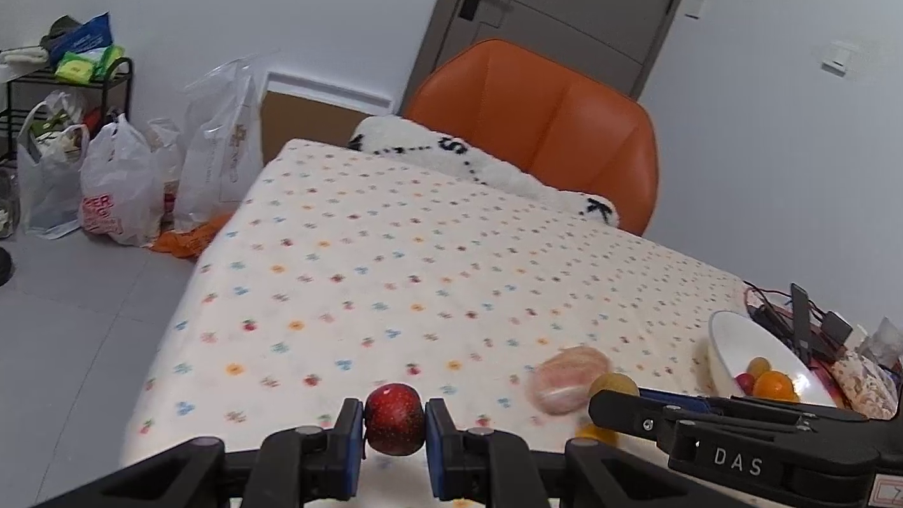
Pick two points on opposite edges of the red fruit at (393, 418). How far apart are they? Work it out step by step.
Real span ≈ 2.4 cm
Opposite edges: (390, 383), (397, 455)
Span in pixels = sqrt((397 - 390)^2 + (455 - 383)^2) = 72 px
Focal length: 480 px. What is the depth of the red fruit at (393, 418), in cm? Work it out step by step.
Distance from the camera = focal length * real span / span in pixels = 480 * 2.4 / 72 = 16.0 cm
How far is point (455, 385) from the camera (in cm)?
25.5
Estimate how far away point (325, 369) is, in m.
0.235
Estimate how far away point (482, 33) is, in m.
1.478
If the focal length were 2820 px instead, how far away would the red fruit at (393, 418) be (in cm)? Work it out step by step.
Distance from the camera = focal length * real span / span in pixels = 2820 * 2.4 / 72 = 94.0 cm
